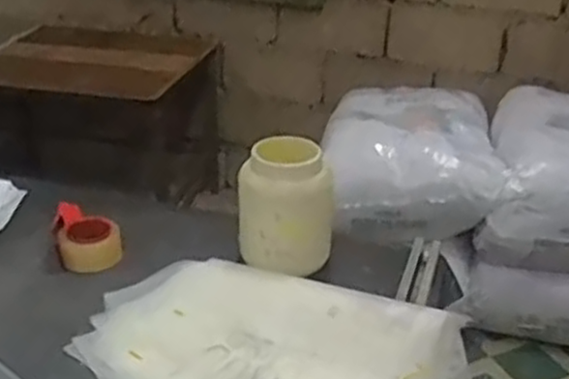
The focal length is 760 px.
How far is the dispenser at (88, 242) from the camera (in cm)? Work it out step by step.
Edges: (76, 204), (76, 273)
Actual size ~ 12.5 cm
Apparent size = 273 - 204 = 69 px
Distance from the camera = focal length * actual size / apparent size = 760 * 12.5 / 69 = 137.7 cm
